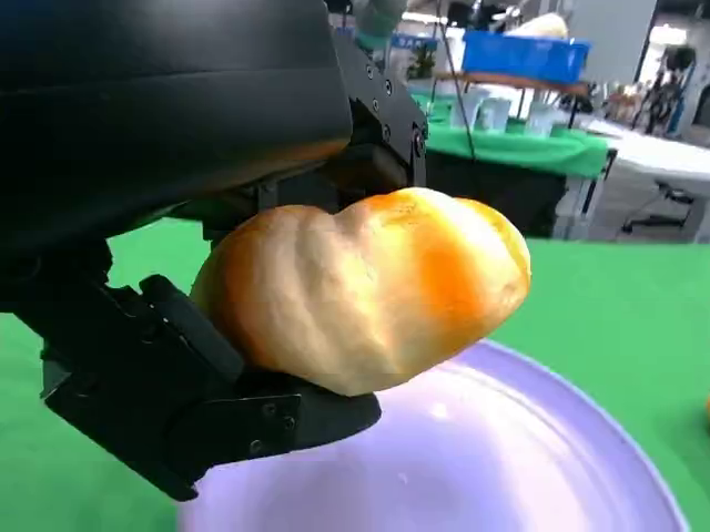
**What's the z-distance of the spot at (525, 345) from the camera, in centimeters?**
31.5 centimeters

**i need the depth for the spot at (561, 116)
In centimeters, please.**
87.7 centimeters

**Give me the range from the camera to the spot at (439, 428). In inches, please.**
9.0 inches

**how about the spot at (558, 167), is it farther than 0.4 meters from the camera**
yes

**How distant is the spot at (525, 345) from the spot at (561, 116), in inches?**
28.7 inches

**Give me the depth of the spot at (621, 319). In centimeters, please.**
36.3 centimeters

